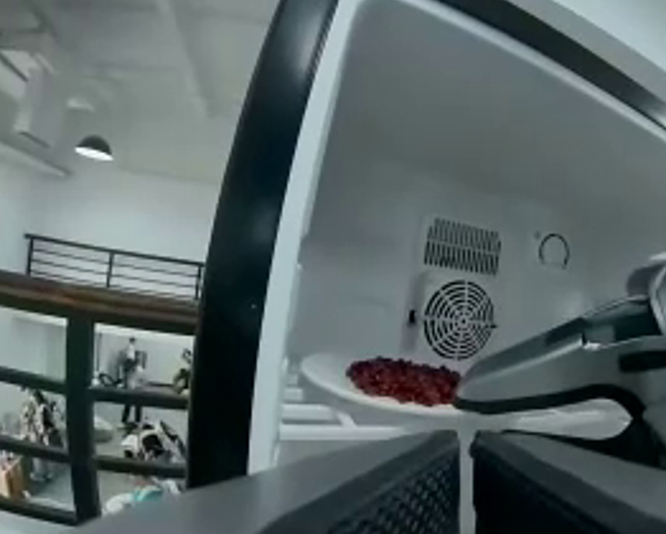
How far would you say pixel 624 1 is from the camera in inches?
42.40

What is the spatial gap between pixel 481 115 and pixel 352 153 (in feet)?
0.41

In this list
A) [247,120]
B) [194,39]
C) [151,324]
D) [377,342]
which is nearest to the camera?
[247,120]

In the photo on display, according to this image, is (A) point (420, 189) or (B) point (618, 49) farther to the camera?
(B) point (618, 49)

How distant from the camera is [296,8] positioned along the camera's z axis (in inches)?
5.21

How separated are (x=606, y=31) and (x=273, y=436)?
167.4 cm

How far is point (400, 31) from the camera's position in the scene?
0.506ft

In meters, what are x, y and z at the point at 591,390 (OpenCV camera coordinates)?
(0.101, 0.053, 0.129)

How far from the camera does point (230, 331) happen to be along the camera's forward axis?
0.13 metres

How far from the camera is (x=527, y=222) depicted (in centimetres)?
38.7

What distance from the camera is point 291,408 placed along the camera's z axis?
205mm

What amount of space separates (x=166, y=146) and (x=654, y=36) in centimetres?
521.4

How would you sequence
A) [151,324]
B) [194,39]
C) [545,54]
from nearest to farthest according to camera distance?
[545,54]
[151,324]
[194,39]

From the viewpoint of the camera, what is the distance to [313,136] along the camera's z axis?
0.14m

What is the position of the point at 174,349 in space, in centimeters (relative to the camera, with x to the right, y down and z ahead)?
(-182.7, 93.1, 451.5)

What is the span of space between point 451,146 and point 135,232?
5.60 m

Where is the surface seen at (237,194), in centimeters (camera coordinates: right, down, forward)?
(-3.2, -2.4, 13.2)

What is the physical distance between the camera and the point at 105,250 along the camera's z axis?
507.6 cm

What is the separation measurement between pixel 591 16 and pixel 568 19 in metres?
0.10

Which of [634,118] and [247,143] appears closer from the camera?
[247,143]

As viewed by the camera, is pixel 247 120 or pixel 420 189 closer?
pixel 247 120

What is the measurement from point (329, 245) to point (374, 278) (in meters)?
0.05

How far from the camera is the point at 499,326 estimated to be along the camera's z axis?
379 mm
